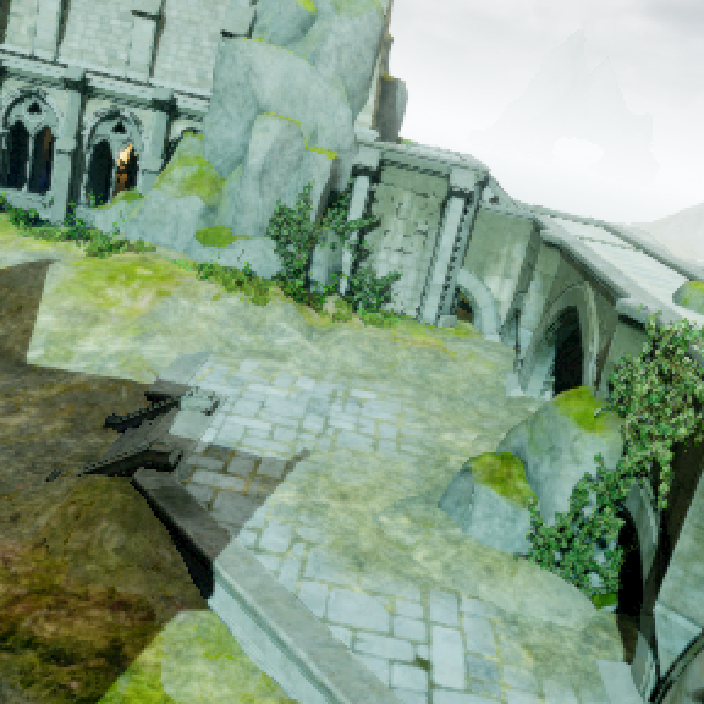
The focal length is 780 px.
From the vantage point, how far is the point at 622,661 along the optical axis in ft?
41.2

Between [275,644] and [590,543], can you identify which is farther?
[590,543]

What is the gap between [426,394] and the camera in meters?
22.4

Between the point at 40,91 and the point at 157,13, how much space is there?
5.40 metres

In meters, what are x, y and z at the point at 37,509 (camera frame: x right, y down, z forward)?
(-5.63, 2.78, 14.46)

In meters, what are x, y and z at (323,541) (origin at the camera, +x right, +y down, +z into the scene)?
(-0.48, 3.30, 14.06)

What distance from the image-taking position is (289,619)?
11.8 m

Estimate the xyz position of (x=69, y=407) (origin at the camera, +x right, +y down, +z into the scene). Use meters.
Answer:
(-6.58, 1.23, 18.66)

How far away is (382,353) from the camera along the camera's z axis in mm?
24314

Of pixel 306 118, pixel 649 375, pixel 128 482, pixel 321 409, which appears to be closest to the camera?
pixel 649 375

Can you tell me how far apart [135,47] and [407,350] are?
14468mm

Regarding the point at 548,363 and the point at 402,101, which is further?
the point at 402,101

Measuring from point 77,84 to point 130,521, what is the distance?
19469 mm

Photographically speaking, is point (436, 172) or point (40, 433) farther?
point (436, 172)

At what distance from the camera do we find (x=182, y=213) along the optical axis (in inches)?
1071

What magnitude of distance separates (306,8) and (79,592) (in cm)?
2069

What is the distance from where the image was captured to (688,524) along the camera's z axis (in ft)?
33.8

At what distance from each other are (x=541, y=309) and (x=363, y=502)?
35.4 feet

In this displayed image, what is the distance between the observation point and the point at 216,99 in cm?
2738

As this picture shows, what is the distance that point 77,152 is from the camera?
29.0 m

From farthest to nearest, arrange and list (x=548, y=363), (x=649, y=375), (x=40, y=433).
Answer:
(x=548, y=363) > (x=40, y=433) > (x=649, y=375)

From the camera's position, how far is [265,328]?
23992 millimetres

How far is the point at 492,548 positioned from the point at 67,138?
22287mm
